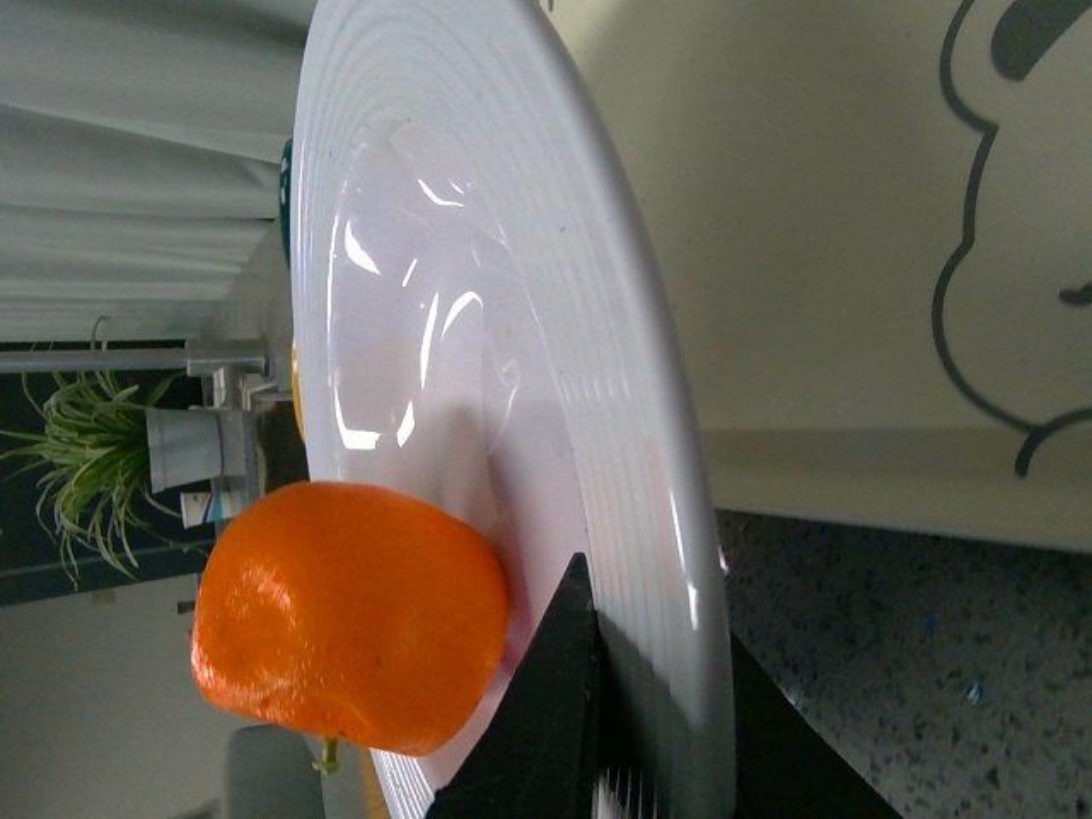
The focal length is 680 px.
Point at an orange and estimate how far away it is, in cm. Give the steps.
Position in the image: (350, 621)
Edge pixels: (204, 577), (502, 646)
Size in pixels = √((502 − 204)² + (646 − 577)²) = 306 px
Real size ≈ 6.4 cm
Depth = focal length × real size ÷ size in pixels = 680 × 6.4 ÷ 306 = 14.2 cm
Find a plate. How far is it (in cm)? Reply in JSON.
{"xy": [490, 374], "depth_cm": 15.4}
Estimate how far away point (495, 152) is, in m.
0.081
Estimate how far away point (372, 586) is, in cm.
13.6
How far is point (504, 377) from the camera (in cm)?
14.8
